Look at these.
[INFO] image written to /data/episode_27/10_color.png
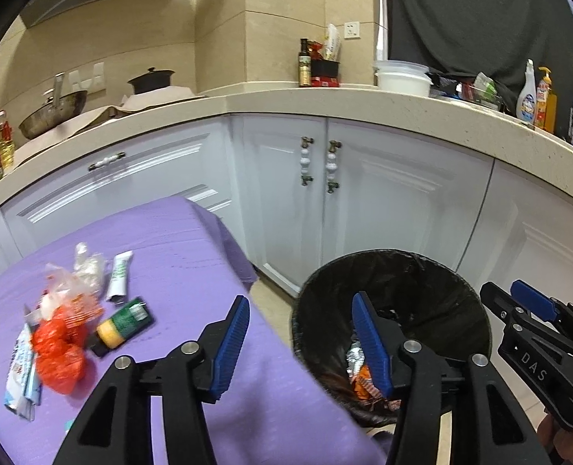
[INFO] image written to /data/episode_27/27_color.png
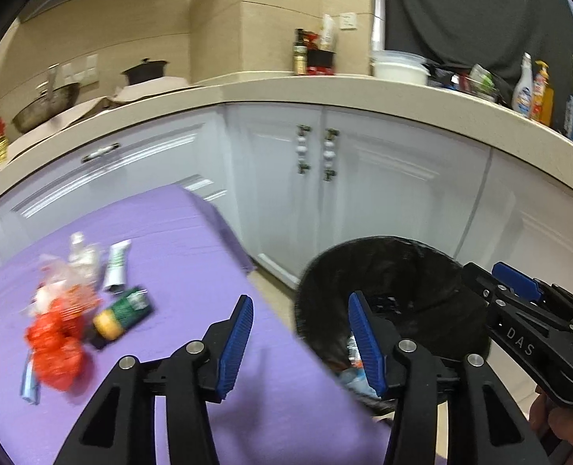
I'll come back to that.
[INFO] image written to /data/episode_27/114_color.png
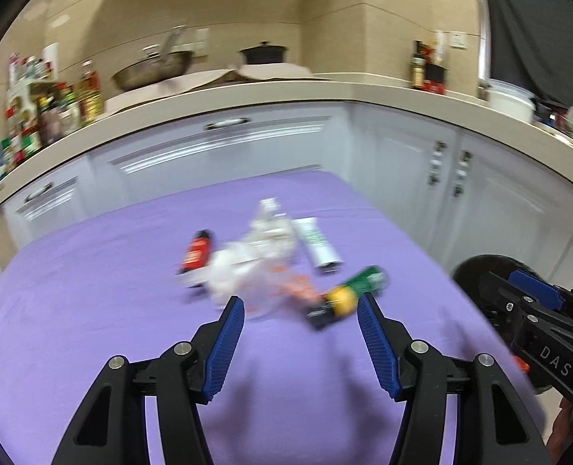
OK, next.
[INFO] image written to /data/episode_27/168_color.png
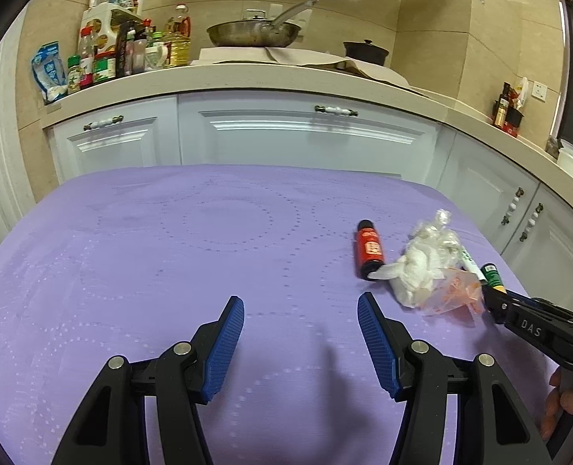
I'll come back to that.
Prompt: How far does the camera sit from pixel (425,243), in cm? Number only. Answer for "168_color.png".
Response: 20.6

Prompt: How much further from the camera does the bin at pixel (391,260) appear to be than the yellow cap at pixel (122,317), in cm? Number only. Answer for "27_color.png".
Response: 22.7

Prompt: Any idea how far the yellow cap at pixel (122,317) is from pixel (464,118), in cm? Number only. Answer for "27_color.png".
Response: 45.3

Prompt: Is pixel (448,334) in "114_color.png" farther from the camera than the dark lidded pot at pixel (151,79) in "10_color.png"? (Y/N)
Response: N.

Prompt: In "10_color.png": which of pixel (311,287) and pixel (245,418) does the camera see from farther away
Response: pixel (311,287)

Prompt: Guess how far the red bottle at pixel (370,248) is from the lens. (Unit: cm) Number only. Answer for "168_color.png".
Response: 20.5

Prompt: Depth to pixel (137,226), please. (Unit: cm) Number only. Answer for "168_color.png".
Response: 23.3

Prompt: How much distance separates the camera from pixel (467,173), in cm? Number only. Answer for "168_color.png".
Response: 57.5

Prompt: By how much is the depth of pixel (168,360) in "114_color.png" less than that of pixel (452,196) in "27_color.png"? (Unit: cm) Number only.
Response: 27.1

